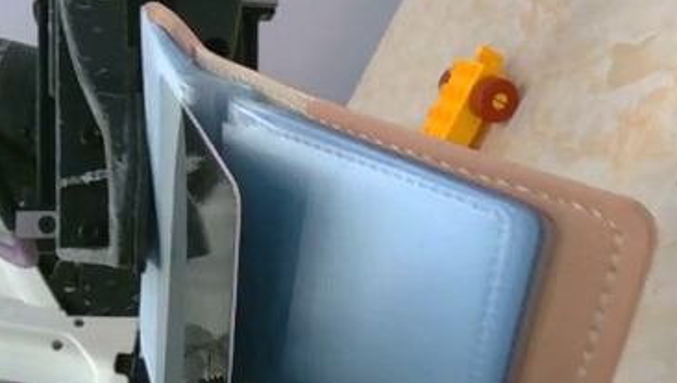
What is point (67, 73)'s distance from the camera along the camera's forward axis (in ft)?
0.812

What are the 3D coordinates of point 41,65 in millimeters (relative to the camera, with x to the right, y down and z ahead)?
(-98, -42, 260)

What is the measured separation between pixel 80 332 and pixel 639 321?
307 millimetres

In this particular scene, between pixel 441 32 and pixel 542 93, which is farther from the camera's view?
pixel 441 32

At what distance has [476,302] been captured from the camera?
0.347ft

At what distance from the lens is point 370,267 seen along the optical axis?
12.1cm

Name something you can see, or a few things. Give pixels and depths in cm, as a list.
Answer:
- greyish credit card (196,261): 15.3 cm
- open card holder (387,333): 12.0 cm

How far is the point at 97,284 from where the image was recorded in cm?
37.4

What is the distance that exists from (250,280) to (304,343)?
0.061 ft

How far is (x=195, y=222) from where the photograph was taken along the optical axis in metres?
0.151

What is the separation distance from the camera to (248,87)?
0.143 meters

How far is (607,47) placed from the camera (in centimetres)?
46.6

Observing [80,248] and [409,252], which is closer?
[409,252]

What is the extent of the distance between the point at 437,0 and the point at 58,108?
18.69 inches

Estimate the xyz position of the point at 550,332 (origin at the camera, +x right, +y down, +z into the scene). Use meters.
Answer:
(0.026, 0.018, 0.102)

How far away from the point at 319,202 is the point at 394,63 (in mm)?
581

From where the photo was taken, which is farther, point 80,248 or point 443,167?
point 80,248

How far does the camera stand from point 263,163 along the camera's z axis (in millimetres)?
140
